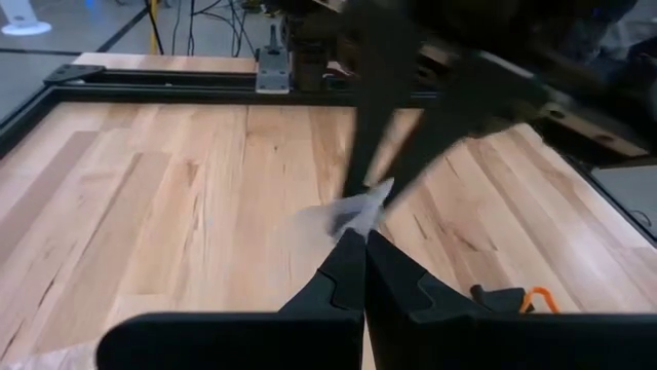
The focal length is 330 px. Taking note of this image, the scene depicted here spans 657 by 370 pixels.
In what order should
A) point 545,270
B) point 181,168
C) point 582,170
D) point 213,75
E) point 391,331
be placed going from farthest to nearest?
point 213,75 → point 582,170 → point 181,168 → point 545,270 → point 391,331

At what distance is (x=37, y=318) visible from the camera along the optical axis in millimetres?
256

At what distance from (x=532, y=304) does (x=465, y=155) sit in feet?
0.772

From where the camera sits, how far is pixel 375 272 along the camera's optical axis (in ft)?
0.262

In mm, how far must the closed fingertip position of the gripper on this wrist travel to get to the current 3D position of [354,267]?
34

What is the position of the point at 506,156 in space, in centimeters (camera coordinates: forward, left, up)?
(47.8, -25.3, 4.6)

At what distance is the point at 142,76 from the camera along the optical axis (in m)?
0.529

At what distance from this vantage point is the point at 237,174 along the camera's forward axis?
1.312ft

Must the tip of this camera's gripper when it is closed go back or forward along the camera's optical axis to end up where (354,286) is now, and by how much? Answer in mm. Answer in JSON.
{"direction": "back", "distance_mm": 42}

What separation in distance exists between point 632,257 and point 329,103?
0.429 metres

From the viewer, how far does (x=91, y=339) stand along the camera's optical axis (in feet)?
0.811

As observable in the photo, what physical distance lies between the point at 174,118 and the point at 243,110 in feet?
0.329

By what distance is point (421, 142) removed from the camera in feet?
0.398

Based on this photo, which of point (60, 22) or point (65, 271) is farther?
point (60, 22)

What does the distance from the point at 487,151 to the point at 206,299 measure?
416 mm

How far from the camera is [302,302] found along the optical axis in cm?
6.1

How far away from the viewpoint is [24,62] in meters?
2.222

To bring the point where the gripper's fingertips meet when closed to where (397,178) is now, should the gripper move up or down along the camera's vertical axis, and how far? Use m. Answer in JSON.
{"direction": "up", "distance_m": 0.023}

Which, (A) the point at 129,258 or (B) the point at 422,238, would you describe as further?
(B) the point at 422,238

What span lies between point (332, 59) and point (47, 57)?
278.8cm

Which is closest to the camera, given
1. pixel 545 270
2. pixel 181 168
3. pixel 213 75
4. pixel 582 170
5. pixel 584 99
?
pixel 584 99

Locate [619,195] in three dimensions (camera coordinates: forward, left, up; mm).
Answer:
(431, -378, -10)

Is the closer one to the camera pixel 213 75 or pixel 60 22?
pixel 213 75

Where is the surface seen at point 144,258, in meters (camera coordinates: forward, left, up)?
(0.303, 0.171, -0.064)

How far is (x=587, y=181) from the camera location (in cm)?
44.9

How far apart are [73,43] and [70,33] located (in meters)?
0.251

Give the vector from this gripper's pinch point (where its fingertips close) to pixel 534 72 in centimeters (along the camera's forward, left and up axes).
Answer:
(0.8, -6.2, 6.0)
